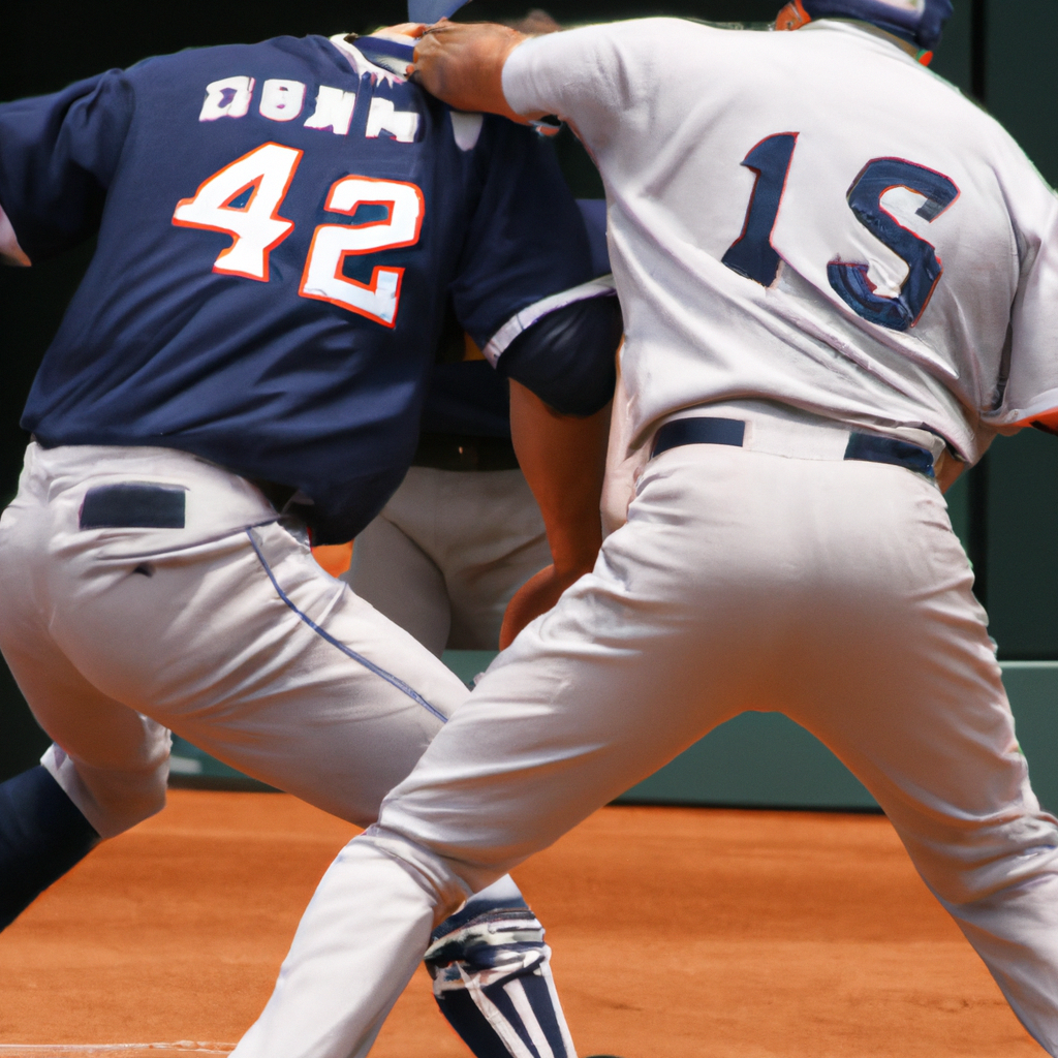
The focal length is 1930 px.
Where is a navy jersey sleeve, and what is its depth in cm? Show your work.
Position in the image: (518, 231)
Opposite edges: (484, 348), (530, 130)
Span in the image = √((530 - 484)² + (348 - 130)²) = 223 px
True span ≈ 29.1 cm
Distance from the camera = focal length · true span / span in the image = 1930 · 29.1 / 223 = 251.9 cm
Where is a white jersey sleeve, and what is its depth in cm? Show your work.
Position in the image: (570, 78)
Opposite edges: (503, 76), (628, 83)
Span in the image = √((628 - 503)² + (83 - 76)²) = 125 px
True span ≈ 14.9 cm
Distance from the camera = focal length · true span / span in the image = 1930 · 14.9 / 125 = 230.1 cm
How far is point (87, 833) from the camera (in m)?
2.81
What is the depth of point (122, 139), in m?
2.49
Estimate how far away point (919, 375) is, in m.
2.27
